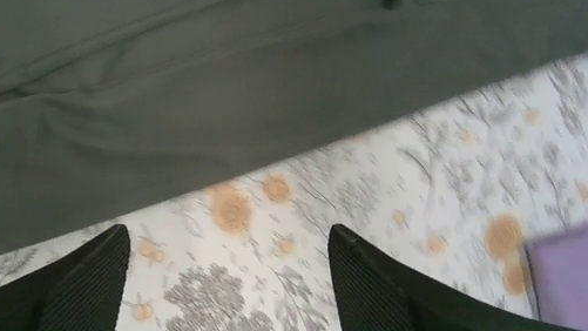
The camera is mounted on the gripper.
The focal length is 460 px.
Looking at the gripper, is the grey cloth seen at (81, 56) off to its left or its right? Left.
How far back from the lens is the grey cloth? 32.0 centimetres.
